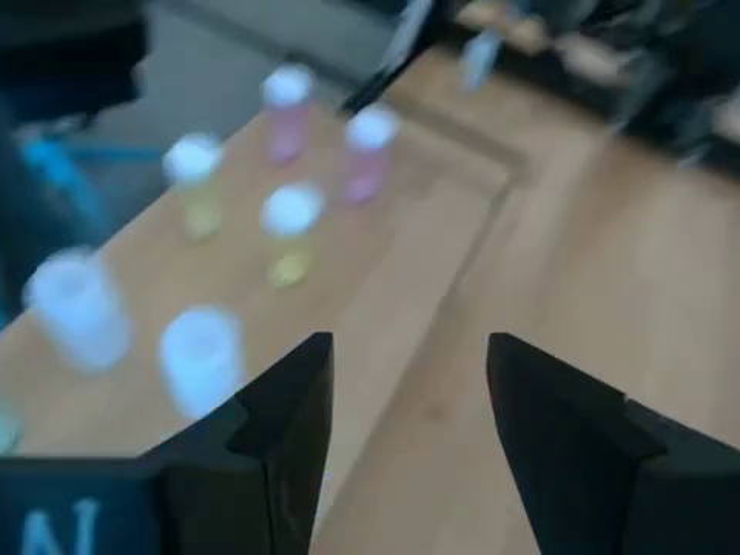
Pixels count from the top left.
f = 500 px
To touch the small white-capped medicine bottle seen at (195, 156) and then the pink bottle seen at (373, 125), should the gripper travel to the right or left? Right
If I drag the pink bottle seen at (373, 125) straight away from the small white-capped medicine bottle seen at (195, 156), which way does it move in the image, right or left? Right
